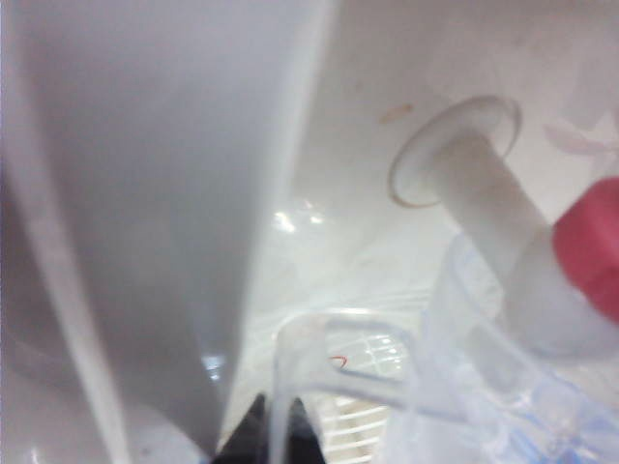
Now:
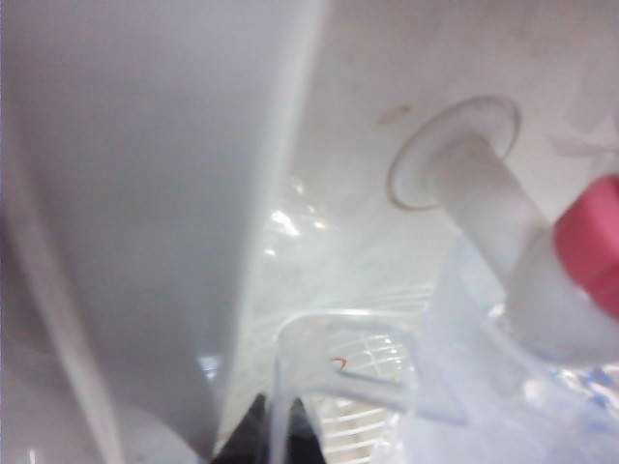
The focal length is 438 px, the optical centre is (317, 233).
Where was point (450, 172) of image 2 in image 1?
[451, 171]
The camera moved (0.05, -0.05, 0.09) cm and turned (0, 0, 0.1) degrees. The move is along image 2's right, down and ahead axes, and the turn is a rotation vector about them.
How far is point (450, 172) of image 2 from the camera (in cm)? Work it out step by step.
In image 1: (451, 171)
Lens distortion: small
Corrected for the turn = (451, 171) rotated by (0, 0, -0.1) degrees = (451, 171)
Disparity in x = 451 − 450 = 1 px, too small to triangulate
Depth by eye ≈ 9.5 cm
